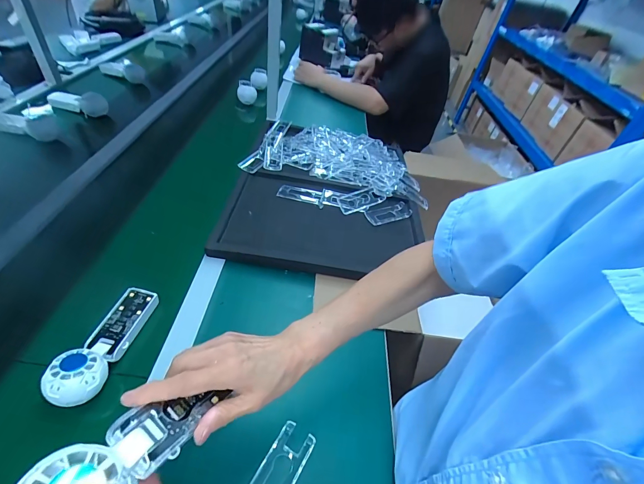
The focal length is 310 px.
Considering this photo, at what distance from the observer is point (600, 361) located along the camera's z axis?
16.9 cm

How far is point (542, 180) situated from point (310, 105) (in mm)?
1186

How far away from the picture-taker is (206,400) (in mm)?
276

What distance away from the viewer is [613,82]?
1539 mm

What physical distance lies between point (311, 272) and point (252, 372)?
0.319m

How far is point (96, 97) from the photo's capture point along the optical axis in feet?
2.987

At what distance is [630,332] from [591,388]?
0.117 ft

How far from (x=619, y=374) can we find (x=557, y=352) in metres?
0.033

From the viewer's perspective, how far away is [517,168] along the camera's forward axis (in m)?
2.053

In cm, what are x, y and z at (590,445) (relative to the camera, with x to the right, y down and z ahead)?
(12.9, 9.7, 15.1)

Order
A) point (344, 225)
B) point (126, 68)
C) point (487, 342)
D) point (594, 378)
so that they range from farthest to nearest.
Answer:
point (126, 68) > point (344, 225) > point (487, 342) > point (594, 378)

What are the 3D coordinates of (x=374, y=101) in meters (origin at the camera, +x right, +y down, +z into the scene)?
(0.202, -0.540, 1.209)

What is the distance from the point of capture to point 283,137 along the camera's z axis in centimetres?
92.3

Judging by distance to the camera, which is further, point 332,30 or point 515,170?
point 515,170

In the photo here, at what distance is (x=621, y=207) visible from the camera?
7.03 inches

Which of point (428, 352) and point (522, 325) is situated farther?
point (428, 352)

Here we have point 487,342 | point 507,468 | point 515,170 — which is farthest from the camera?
point 515,170

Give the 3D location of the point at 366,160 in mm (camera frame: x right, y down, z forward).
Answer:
(121, -218, 848)

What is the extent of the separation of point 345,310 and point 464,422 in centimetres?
14.0

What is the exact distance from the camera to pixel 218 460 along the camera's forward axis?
39.6 centimetres

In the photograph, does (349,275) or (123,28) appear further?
(123,28)

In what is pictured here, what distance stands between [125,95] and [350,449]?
56.77 inches

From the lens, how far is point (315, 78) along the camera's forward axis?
4.537ft
